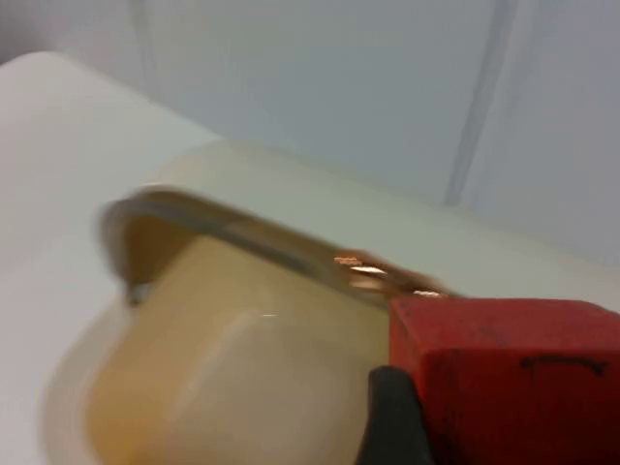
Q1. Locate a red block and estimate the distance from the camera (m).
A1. x=513, y=373, 0.102 m

